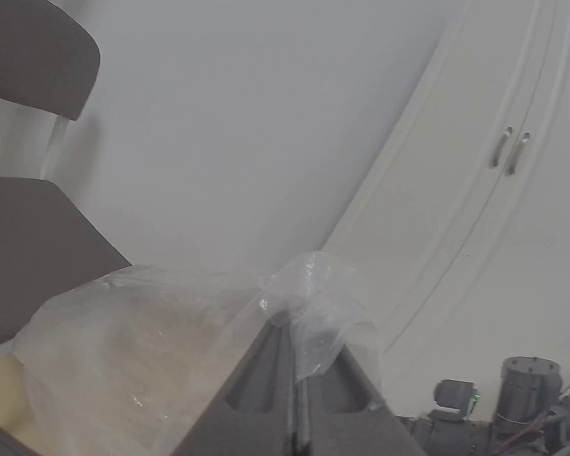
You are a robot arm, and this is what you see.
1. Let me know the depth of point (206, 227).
roughly 92.6 cm
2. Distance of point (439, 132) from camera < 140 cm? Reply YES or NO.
YES
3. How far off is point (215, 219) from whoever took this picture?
roughly 92.5 cm
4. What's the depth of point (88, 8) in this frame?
roughly 44.8 cm
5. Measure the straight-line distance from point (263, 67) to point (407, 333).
roughly 86.2 cm
